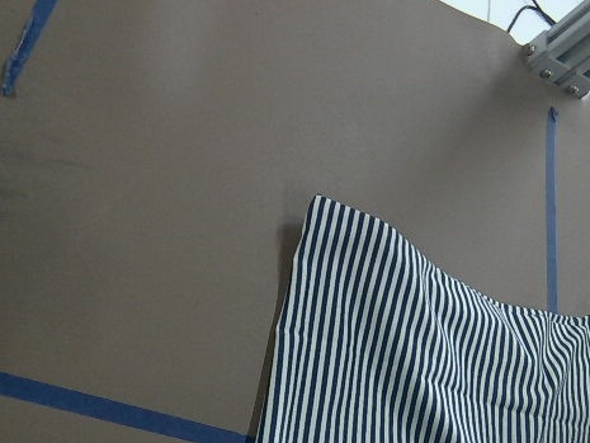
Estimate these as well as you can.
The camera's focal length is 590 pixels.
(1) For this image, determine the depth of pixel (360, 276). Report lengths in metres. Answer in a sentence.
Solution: Relative to the camera, pixel (360, 276) sits at a depth of 0.367 m.
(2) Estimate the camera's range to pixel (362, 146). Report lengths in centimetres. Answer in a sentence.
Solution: Along the camera's viewing axis, pixel (362, 146) is 42.5 cm out.
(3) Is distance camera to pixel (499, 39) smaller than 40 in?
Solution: yes
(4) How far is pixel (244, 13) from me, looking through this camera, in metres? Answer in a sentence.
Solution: The estimated depth of pixel (244, 13) from the camera is 0.426 m.
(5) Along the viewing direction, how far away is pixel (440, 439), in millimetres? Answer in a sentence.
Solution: In camera coordinates, pixel (440, 439) has a depth of 345 mm.
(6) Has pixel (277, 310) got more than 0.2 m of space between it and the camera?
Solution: yes
